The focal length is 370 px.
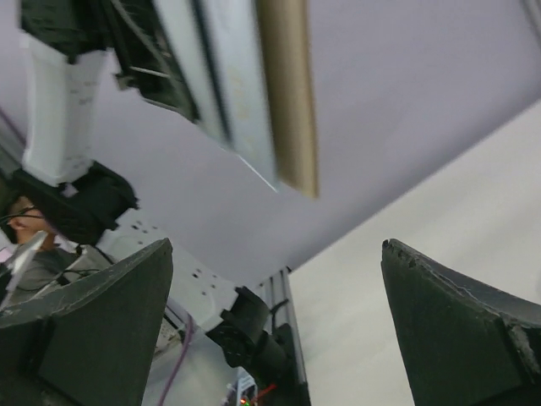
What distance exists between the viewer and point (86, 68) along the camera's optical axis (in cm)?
36.8

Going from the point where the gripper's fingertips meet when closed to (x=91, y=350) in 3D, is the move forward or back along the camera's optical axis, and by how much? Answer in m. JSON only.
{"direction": "back", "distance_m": 0.063}

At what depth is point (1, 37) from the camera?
0.705 meters

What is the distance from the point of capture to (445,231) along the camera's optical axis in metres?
0.592

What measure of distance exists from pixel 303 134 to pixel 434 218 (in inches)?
22.60

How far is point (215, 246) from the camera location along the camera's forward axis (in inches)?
33.56

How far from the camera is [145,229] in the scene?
0.487m

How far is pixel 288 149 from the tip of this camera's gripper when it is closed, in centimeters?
4.0

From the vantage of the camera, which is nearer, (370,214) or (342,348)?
(342,348)

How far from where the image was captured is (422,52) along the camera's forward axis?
0.733 meters

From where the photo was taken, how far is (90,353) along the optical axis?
86 millimetres

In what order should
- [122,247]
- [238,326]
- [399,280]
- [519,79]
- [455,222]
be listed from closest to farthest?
1. [399,280]
2. [122,247]
3. [238,326]
4. [455,222]
5. [519,79]

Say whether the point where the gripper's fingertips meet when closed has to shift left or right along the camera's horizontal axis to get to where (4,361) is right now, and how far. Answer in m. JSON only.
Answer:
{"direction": "left", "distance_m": 0.045}

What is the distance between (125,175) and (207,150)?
186mm

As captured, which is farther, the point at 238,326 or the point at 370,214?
the point at 370,214

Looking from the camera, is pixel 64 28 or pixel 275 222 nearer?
pixel 64 28

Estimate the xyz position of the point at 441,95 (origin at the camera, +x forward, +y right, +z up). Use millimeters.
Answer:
(760, 362, 228)

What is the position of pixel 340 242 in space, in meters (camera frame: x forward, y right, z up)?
(0.788, 0.151, -0.085)

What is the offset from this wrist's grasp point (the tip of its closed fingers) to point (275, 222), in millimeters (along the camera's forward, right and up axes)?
(689, 9, -28)

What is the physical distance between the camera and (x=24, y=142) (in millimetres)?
766

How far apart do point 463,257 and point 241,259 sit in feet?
1.619

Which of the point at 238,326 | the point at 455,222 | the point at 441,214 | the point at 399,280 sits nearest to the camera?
the point at 399,280

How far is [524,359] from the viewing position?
0.199 feet

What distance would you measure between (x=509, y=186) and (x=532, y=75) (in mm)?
341

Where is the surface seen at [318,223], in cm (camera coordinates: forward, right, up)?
(84.1, 11.1, -4.8)

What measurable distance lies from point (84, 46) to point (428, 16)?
650mm

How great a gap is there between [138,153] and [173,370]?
1.499 feet
